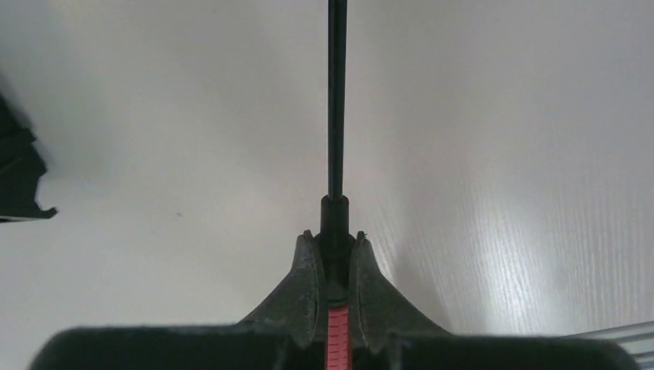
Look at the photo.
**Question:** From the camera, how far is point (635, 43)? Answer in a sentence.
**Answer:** In this image, the depth of point (635, 43) is roughly 9.3 in.

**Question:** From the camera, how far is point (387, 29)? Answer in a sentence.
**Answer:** In this image, the depth of point (387, 29) is roughly 9.6 in.

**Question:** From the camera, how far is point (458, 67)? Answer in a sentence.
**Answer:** In this image, the depth of point (458, 67) is roughly 9.9 in.

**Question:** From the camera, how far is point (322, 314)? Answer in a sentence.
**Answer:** In this image, the depth of point (322, 314) is roughly 3.1 in.

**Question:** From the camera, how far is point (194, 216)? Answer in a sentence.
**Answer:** In this image, the depth of point (194, 216) is roughly 13.2 in.

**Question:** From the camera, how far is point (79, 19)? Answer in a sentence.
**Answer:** In this image, the depth of point (79, 19) is roughly 10.1 in.

